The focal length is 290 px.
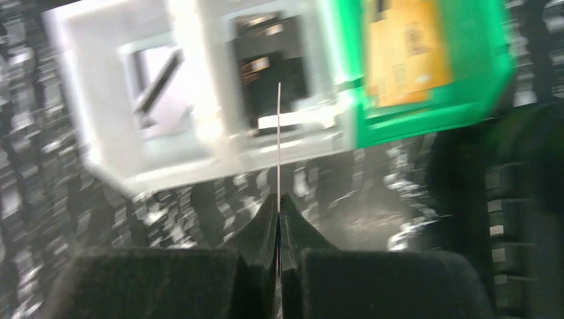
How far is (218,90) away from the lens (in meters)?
0.25

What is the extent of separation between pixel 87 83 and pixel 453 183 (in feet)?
1.24

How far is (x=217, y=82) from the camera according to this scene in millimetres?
255

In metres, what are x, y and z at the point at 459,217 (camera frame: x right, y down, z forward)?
(0.191, 0.059, 0.308)

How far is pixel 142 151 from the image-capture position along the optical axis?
33.0 centimetres

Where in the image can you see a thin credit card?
(279, 139)

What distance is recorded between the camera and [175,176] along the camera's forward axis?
295mm

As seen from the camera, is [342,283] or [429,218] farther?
[429,218]

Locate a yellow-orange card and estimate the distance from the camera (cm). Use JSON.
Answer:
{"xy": [406, 53], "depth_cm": 29.0}

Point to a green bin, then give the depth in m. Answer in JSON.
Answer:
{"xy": [432, 113], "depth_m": 0.258}

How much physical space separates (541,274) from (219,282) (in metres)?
0.24

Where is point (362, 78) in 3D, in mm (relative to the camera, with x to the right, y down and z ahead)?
(63, -66, 228)

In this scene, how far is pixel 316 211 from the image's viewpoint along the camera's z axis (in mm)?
324

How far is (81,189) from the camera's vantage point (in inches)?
13.87

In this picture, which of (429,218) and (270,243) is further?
(429,218)

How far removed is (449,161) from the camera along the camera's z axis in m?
0.30

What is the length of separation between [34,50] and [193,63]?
0.809 ft

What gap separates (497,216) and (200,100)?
24.9 centimetres

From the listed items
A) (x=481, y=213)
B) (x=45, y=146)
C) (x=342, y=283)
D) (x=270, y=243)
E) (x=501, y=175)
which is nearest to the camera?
(x=342, y=283)

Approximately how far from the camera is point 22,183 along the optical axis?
1.182 ft
